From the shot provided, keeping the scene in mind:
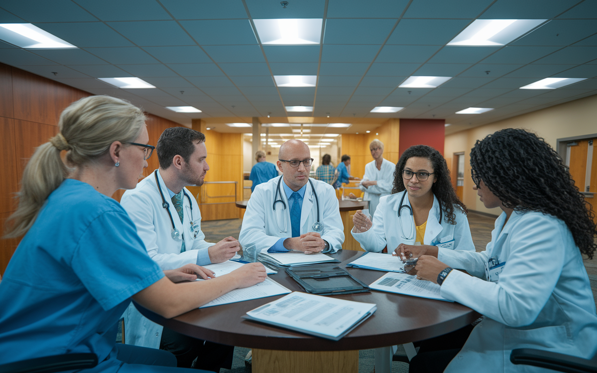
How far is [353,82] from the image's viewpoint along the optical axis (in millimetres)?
6355

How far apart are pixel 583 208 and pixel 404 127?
1000 cm

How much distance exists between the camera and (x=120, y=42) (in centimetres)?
439

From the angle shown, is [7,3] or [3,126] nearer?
[7,3]

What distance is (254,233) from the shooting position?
2027 mm

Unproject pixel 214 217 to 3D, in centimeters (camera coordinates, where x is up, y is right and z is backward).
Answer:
(-99, -271, -973)

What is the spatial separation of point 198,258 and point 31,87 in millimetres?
6849

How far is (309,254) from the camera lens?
1.75 meters

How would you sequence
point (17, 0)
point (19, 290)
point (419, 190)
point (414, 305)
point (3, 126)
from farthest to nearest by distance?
1. point (3, 126)
2. point (17, 0)
3. point (419, 190)
4. point (414, 305)
5. point (19, 290)

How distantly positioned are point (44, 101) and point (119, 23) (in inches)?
150

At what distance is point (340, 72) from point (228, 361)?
16.9ft

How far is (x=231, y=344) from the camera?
0.86 m

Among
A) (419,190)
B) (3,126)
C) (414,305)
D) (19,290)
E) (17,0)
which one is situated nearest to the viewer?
(19,290)

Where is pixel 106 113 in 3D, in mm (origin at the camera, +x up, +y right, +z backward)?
(245, -648, -1016)

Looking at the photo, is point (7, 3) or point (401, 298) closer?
point (401, 298)

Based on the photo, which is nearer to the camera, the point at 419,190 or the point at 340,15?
the point at 419,190

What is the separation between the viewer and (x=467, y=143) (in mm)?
12422

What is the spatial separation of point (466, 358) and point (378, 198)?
4.74 m

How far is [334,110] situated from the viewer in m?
9.30

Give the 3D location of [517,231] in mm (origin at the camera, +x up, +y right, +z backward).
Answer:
(-164, 797, -1095)

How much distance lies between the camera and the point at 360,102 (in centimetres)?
812

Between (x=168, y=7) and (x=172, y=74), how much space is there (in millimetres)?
2616

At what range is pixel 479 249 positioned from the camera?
5648 mm
